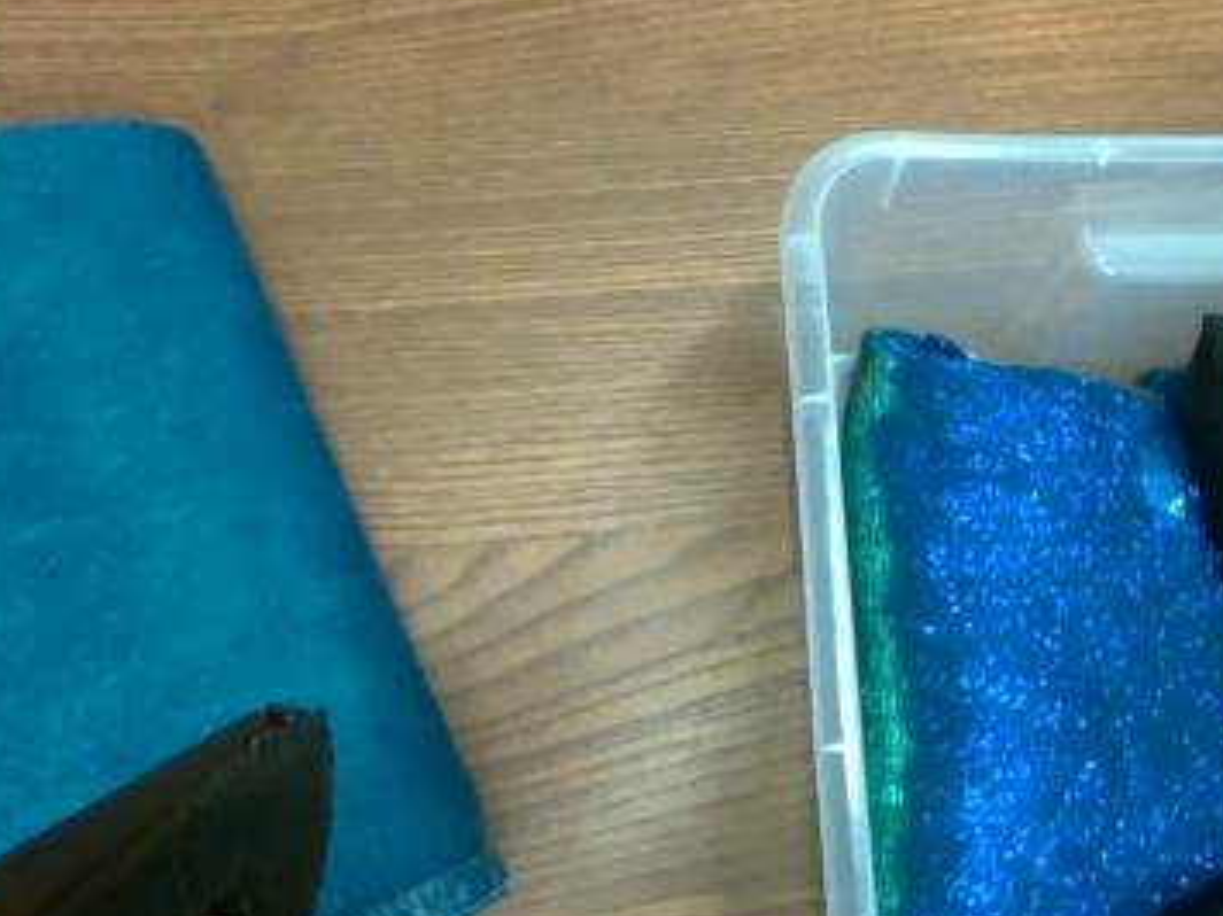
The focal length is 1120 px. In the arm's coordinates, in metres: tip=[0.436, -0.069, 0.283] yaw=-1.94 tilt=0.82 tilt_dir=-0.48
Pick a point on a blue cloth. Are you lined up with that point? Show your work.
Blue cloth: at (25, 559)
Where the gripper would land if lowered straight down: (668, 785)
Offset right in the picture ≈ -0.185 m
Offset up in the picture ≈ 0.057 m
Picture right, in the arm's axes = (cos(yaw), sin(yaw)) = (cos(-1.94), sin(-1.94)) = (-0.361, -0.933)
Picture up, in the arm's axes = (-sin(yaw), cos(yaw)) = (0.933, -0.361)
Move = offset right × picture right + offset up × picture up = -0.185 × (-0.361, -0.933) + 0.057 × (0.933, -0.361) = (0.120, 0.152) m
Goal = tip + move = (0.436, -0.069) + (0.120, 0.152) = (0.556, 0.083) m
Distance to move = √(0.120² + 0.152²) = 0.194 m
Lined up (within 0.02 m)? 0.194 ≥ 0.02, so no
